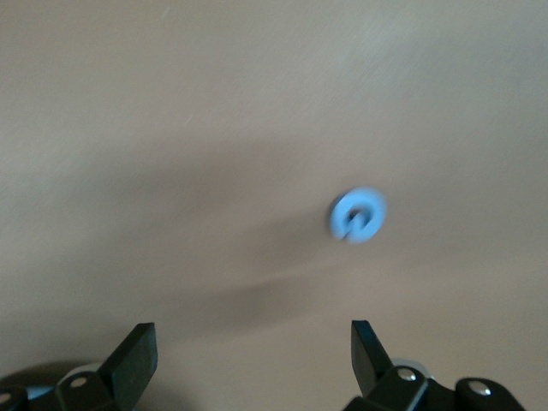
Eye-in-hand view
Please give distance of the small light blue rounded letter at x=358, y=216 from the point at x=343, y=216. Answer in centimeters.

Just about 1.0 centimetres.

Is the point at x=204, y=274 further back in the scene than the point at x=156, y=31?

yes

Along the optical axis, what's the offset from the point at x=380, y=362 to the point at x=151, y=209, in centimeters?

9.1 centimetres, approximately.

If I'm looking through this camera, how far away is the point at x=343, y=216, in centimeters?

That's 20.6 centimetres.

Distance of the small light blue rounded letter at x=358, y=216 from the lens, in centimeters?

The small light blue rounded letter at x=358, y=216 sits about 20.8 centimetres away.

